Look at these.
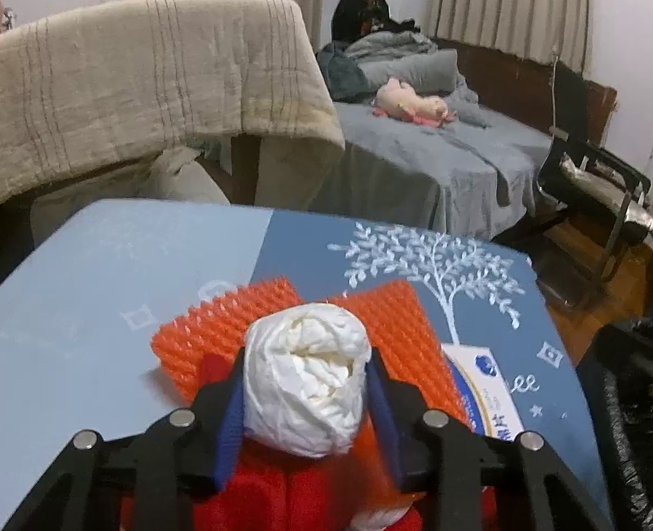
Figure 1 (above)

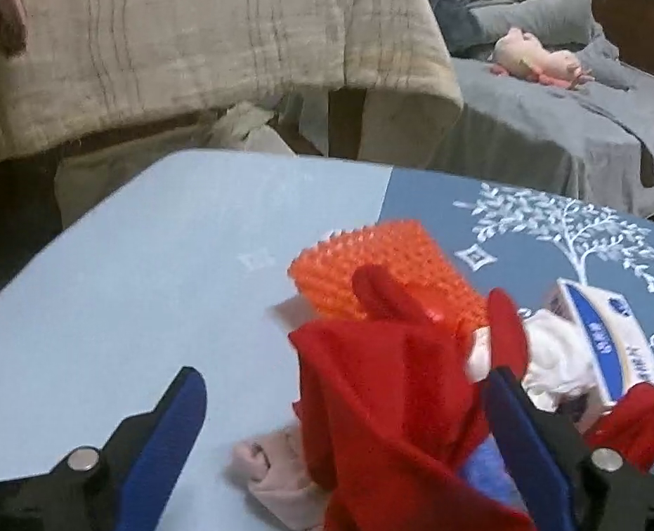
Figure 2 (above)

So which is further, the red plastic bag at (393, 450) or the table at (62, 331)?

the table

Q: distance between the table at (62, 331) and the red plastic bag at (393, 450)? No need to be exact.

24cm

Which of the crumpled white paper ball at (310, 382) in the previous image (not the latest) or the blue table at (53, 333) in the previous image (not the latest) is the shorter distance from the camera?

the crumpled white paper ball

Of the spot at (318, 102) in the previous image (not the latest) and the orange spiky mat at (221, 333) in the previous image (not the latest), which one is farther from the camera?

the spot at (318, 102) in the previous image (not the latest)

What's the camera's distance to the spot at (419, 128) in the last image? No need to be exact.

66cm

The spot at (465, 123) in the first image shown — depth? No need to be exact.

135cm

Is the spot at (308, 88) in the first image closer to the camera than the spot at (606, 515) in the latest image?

no

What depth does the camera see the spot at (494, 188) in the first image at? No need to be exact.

95cm

